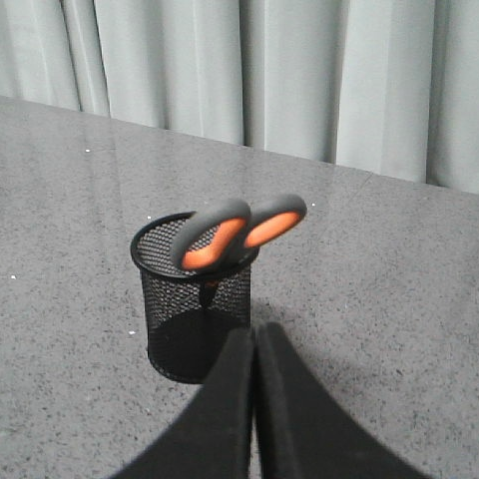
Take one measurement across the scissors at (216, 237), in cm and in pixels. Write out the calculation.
Real size ≈ 8.0 cm
Edge pixels: (172, 260), (299, 196)
Size in the image = √((299 − 172)² + (260 − 196)²) = 142 px
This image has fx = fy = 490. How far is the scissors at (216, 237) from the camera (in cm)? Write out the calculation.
Distance from the camera = focal length × real size / size in the image = 490 × 8.0 / 142 = 27.6 cm
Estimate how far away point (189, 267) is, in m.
0.292
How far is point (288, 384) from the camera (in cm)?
8.5
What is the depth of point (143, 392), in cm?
34.5
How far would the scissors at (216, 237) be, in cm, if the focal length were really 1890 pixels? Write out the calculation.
Distance from the camera = focal length × real size / size in the image = 1890 × 8.0 / 142 = 106.5 cm
